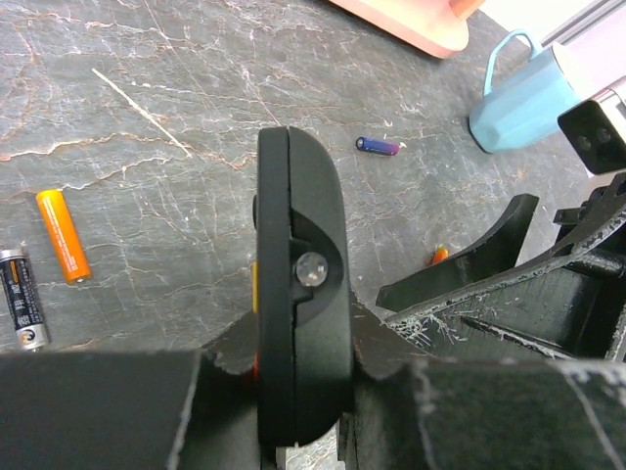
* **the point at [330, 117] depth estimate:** 12.4 inches.
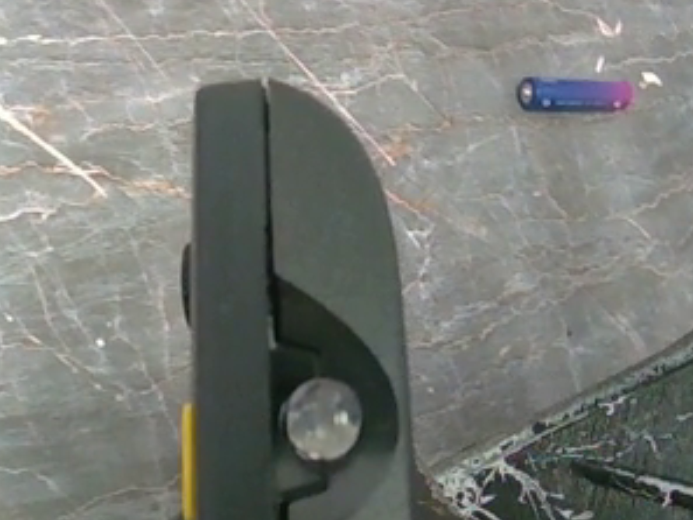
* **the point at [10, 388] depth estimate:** 8.4 inches.
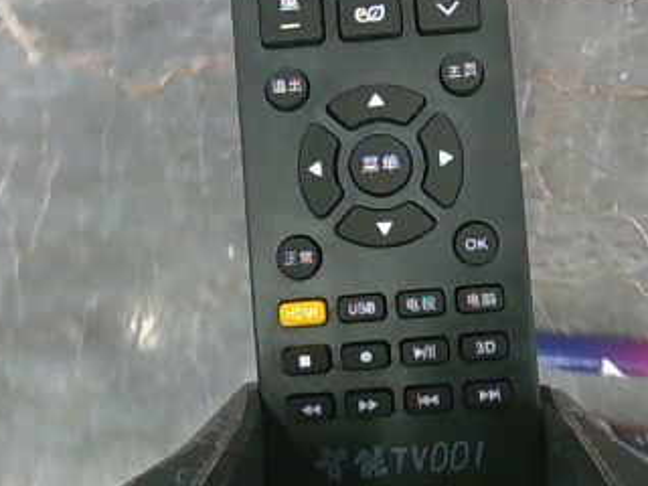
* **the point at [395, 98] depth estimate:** 5.2 inches.
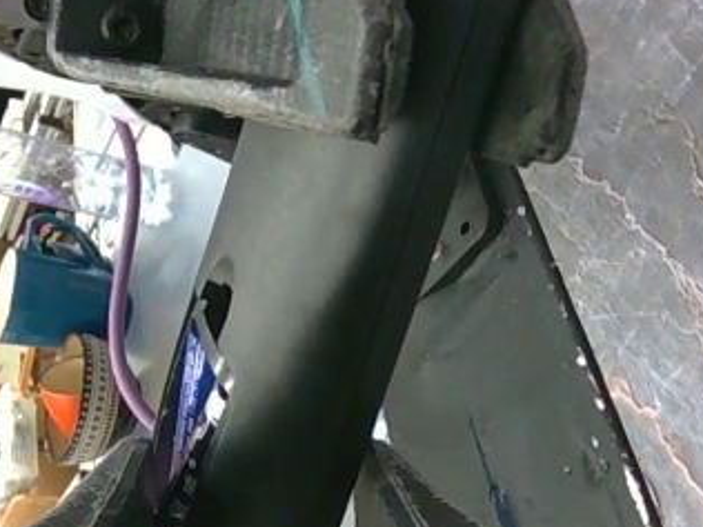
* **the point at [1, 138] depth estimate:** 27.7 inches.
